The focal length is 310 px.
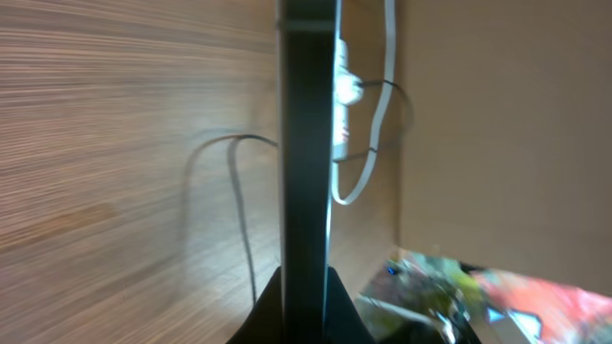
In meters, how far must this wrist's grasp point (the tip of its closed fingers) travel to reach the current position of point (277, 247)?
0.398

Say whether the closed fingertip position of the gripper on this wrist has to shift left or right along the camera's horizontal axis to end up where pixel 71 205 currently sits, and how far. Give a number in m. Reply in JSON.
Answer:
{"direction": "left", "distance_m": 0.196}

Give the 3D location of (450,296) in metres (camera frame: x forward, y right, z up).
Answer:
(2.167, 1.016, -0.872)

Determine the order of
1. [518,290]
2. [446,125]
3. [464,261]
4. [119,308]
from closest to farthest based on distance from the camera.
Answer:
[119,308]
[446,125]
[464,261]
[518,290]

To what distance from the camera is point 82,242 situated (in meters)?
0.266

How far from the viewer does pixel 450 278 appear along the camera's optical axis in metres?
2.297

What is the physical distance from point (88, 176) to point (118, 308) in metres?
0.132

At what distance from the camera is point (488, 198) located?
78.8 cm

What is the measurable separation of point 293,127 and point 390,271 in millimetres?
2701

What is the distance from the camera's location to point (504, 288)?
2.195m

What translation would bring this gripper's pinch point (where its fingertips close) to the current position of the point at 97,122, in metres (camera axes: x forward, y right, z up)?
(0.170, -0.180, 0.077)

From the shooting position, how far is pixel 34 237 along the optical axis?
0.239 m

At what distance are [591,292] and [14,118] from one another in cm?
105.1

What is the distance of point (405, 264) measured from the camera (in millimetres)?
2481

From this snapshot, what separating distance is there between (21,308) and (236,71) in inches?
11.92

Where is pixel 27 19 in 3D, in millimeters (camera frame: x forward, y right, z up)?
(223, -203, 112)

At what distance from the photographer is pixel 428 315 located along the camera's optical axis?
222.0 centimetres

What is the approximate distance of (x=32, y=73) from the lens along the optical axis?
228 millimetres

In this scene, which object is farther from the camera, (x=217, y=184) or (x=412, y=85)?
(x=412, y=85)

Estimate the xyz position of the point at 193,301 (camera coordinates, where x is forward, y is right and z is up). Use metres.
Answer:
(0.367, -0.135, -0.153)

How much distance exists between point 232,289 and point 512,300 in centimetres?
247.7

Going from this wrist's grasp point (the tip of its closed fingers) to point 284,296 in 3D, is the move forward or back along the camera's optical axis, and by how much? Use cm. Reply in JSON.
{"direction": "back", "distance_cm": 3.0}

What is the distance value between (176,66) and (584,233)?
34.82 inches

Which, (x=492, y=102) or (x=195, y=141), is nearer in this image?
(x=195, y=141)

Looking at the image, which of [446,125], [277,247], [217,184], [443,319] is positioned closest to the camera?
[217,184]

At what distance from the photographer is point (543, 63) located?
0.662 m

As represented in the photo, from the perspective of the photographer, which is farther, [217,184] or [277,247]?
[277,247]
